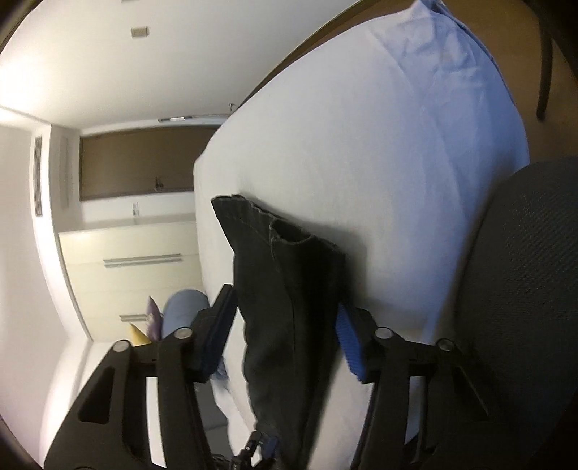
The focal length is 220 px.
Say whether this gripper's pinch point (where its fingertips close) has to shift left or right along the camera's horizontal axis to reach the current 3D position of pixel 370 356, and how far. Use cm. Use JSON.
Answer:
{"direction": "right", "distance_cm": 2.9}

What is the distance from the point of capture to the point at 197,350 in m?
0.072

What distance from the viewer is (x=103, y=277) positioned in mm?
2293

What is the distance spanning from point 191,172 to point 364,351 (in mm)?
3653

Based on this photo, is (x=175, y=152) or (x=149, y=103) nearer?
(x=149, y=103)

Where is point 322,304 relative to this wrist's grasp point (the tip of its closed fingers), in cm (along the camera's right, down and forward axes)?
(1.8, -0.1, 0.0)

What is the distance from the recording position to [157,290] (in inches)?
107.68

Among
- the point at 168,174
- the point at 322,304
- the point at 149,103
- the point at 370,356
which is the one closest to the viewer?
the point at 370,356

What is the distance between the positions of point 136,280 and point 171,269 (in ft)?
1.859

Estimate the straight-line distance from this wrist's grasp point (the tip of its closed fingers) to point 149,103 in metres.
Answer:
3.253

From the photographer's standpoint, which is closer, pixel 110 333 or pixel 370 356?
pixel 370 356

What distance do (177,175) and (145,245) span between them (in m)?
1.195

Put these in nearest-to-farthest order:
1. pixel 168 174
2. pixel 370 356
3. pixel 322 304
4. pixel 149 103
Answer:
pixel 370 356 → pixel 322 304 → pixel 149 103 → pixel 168 174

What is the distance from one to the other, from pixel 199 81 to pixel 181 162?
148.3 centimetres

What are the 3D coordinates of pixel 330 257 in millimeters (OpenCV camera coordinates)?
(22, 8, 126)

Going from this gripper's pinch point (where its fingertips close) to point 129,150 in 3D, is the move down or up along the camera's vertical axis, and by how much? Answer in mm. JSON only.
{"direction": "up", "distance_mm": 1478}

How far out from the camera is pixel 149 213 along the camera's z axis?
2.933m

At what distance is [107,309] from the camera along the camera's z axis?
2.307 meters

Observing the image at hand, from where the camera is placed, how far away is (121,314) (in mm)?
2427

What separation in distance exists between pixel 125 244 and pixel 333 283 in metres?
3.287

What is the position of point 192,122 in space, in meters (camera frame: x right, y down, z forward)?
(-1.597, -1.985, 3.025)

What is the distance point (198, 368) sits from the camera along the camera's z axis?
0.064 m

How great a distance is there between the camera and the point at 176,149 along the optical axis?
3.005m

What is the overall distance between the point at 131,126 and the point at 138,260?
208.8 centimetres

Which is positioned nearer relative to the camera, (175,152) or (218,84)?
(218,84)

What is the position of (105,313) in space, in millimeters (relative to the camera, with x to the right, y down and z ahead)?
(-2664, 1004, 2285)

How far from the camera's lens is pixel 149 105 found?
6.911ft
